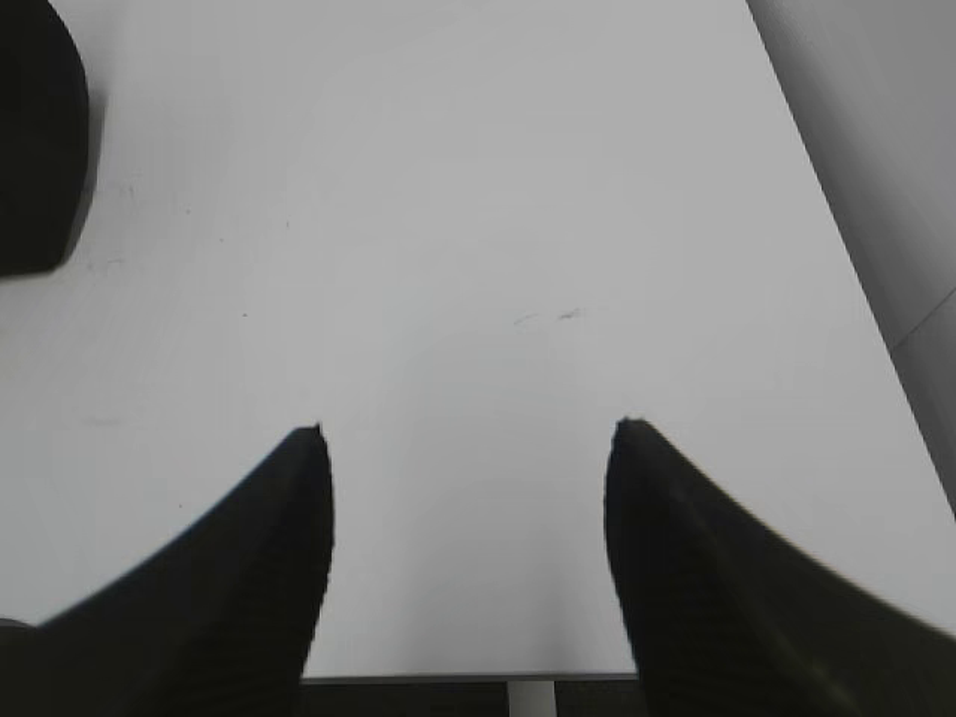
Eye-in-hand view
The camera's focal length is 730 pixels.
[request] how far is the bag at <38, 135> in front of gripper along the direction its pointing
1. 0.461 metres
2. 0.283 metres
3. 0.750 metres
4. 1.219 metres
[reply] 2.
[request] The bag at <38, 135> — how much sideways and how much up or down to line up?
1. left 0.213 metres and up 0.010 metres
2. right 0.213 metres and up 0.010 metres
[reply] 1.
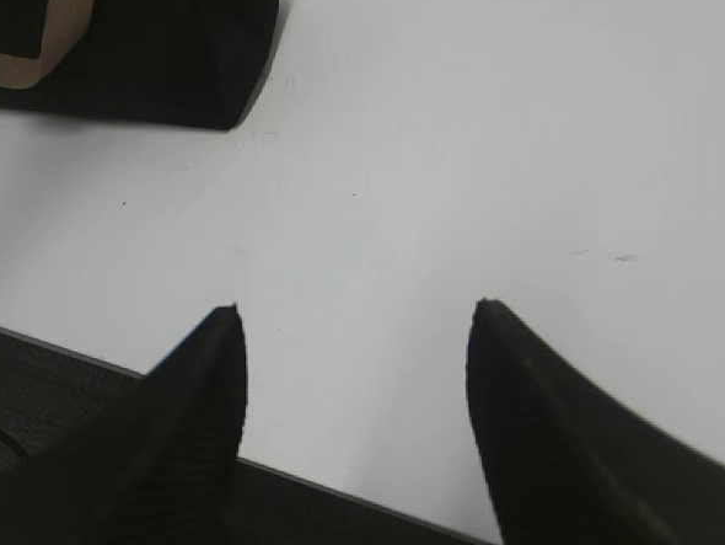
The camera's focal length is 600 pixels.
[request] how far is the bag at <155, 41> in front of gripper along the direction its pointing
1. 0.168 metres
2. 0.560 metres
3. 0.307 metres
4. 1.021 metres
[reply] 3.
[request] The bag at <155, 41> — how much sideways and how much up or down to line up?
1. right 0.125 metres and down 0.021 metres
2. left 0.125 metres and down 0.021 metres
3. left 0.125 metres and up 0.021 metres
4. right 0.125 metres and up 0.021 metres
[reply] 3.
